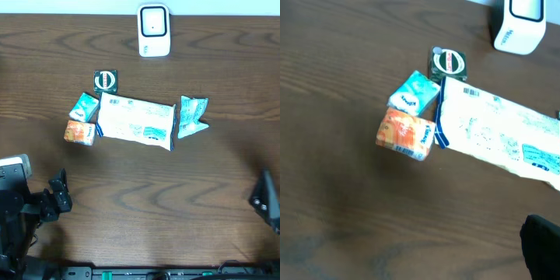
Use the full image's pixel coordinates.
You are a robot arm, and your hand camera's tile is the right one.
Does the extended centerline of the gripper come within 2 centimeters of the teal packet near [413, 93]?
no

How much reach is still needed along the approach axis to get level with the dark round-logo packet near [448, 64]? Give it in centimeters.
37.0 centimeters.

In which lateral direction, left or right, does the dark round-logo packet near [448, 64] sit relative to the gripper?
The dark round-logo packet near [448, 64]? right.

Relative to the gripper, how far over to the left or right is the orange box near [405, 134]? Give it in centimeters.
Best guess: 1.1 centimeters right.

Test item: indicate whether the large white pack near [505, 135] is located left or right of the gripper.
Going by the photo, right.

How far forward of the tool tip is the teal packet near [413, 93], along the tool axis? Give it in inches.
About 11.7 inches along the axis.

